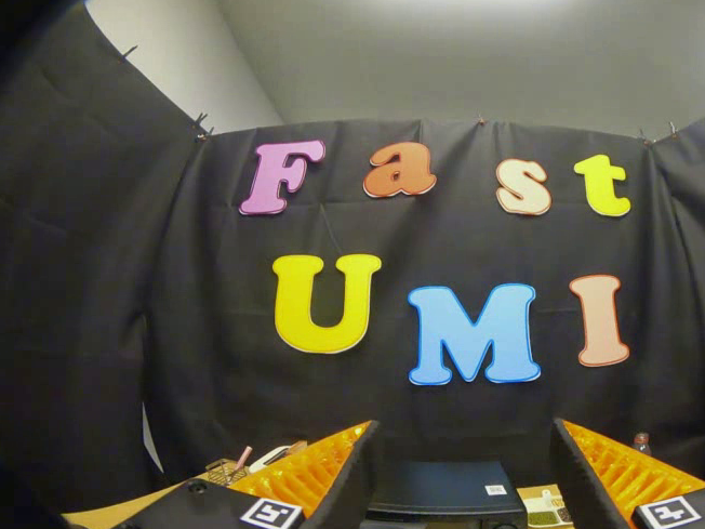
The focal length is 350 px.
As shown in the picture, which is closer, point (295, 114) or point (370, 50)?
point (370, 50)

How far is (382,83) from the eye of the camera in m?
2.45

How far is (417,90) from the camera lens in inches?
94.59

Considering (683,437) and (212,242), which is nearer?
(683,437)

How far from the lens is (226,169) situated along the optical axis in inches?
50.80

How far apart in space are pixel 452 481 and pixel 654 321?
0.83m

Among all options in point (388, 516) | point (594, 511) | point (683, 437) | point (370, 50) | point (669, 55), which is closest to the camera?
point (594, 511)

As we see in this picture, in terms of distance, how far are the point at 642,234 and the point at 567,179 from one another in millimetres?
349

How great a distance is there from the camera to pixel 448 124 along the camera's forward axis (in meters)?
1.19

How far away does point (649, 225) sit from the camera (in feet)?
2.91

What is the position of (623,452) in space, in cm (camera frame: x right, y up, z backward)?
(8.5, -7.5, -7.7)

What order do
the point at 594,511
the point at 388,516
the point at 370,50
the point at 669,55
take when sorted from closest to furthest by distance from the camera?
the point at 594,511, the point at 388,516, the point at 669,55, the point at 370,50

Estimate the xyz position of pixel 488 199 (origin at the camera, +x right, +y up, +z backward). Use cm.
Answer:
(41.4, 24.1, -104.1)

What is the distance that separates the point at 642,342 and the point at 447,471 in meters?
0.75

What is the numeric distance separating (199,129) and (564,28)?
220.8cm

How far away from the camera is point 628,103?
1.74 m

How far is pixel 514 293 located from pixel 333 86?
2.54 m

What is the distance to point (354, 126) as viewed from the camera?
4.172 ft

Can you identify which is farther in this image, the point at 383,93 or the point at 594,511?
the point at 383,93

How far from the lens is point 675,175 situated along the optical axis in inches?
33.21

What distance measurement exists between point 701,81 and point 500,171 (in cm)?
212.8

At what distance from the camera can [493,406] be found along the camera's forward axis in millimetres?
802

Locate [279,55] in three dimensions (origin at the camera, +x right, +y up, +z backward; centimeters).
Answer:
(-78.0, 190.9, -239.2)
